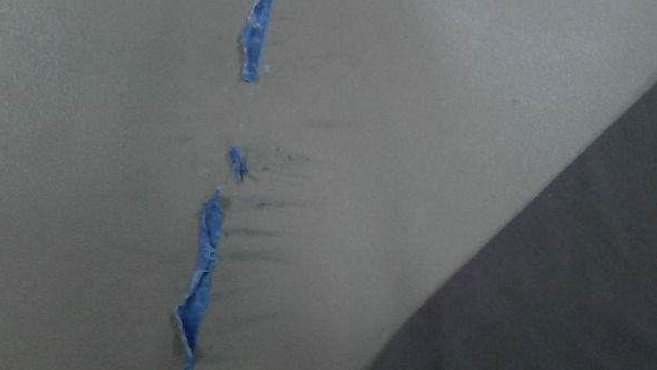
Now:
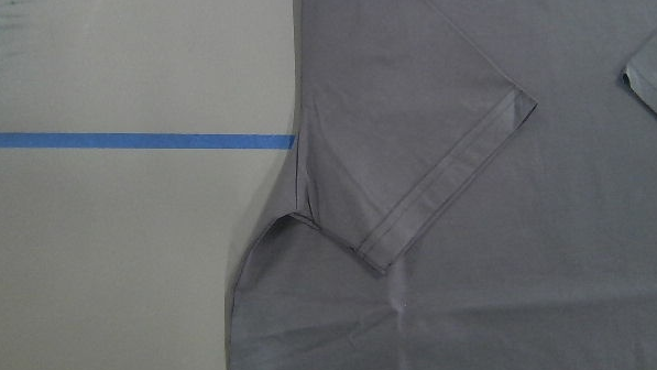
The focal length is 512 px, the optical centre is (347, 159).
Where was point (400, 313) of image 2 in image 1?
out of view
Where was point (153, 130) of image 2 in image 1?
out of view
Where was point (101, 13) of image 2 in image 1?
[424, 242]
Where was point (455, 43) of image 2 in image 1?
out of view
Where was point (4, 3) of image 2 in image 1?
[245, 204]
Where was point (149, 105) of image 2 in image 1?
out of view
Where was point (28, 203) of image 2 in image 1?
out of view
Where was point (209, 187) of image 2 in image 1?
out of view
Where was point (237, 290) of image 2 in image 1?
out of view
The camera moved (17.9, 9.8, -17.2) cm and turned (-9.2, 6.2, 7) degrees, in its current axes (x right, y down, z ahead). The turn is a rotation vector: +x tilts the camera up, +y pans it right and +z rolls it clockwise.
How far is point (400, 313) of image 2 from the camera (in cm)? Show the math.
Same point in image 1: out of view, so can't triangulate
Depth by eye: about 33.2 cm
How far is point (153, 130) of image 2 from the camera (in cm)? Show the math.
Same point in image 1: out of view, so can't triangulate
Depth by eye: about 33.9 cm
